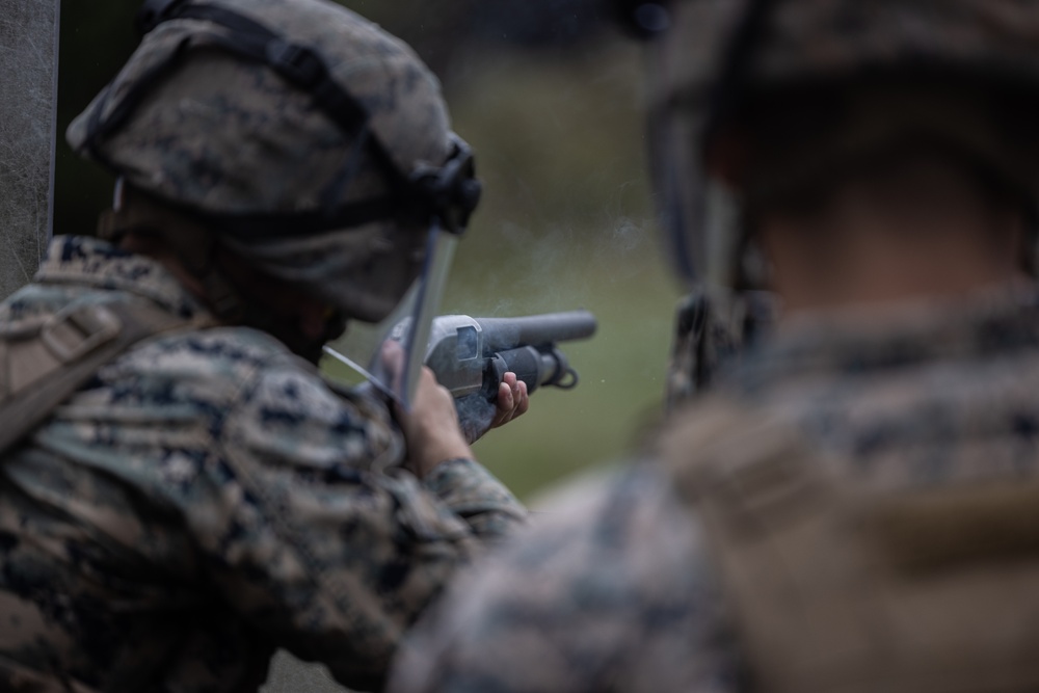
Prompt: How far away from the viewer does the buckle on strap @ (79,331) sit (mm)? Reply in plain English.
Response: Depth: 1119 mm.

Prompt: Relative to the camera, is the spot at (764,444) farther off than the spot at (247,524)?
Response: no

Prompt: the depth at the spot at (756,133) (mm)? Reply in plain English.
Response: Its depth is about 780 mm.

Prompt: How much distance lies between the spot at (956,343) and the buckle on strap @ (79,331), point to point (mm)? Reply in plain English.
Response: Just about 598 mm.

Prompt: Camera distance of the spot at (956,343) (mm)? Reply in plain English.
Response: 739 mm.

